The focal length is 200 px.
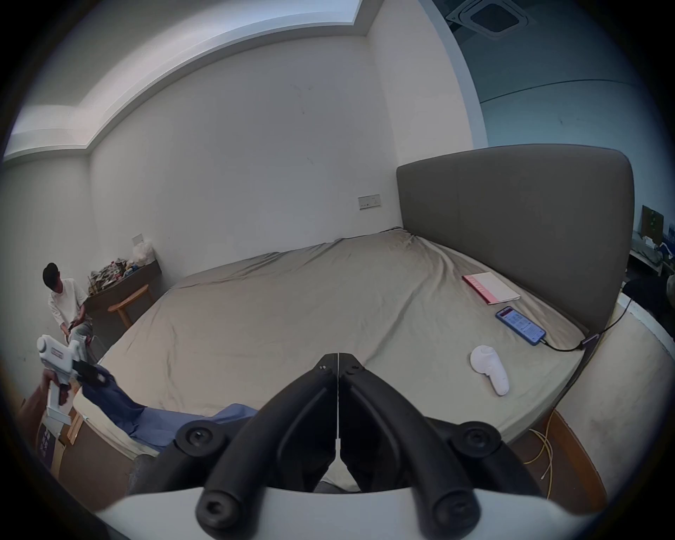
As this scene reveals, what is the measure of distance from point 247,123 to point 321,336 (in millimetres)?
1541

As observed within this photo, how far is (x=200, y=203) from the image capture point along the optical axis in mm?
1286

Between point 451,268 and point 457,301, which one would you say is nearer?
point 457,301

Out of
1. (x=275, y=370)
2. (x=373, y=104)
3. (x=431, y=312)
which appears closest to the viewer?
(x=275, y=370)

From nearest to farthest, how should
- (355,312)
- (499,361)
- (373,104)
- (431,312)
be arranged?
1. (499,361)
2. (431,312)
3. (355,312)
4. (373,104)

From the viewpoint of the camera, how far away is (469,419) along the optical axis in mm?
246

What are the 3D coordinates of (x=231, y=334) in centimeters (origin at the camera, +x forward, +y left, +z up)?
(62.5, 37.9, -22.7)

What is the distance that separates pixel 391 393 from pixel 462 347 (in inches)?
18.23

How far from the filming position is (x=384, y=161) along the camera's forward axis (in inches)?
53.80

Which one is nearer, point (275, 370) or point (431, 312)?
point (275, 370)

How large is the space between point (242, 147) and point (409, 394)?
5.506 feet

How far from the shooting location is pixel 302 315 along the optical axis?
0.680 meters

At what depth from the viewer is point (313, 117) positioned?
3.882 ft

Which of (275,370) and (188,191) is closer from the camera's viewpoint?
(275,370)

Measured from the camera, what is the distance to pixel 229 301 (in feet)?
2.852

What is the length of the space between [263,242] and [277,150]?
70.7 cm

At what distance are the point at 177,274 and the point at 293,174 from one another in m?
1.381

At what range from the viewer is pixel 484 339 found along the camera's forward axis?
40.3 centimetres

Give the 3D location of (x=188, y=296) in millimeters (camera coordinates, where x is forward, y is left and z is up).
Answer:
(1029, 937, -160)

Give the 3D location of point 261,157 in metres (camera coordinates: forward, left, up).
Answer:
(1.245, 0.558, 0.827)

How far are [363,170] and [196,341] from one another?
1.474 m

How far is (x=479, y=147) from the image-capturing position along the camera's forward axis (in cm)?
63.0

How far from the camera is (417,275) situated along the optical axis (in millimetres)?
790
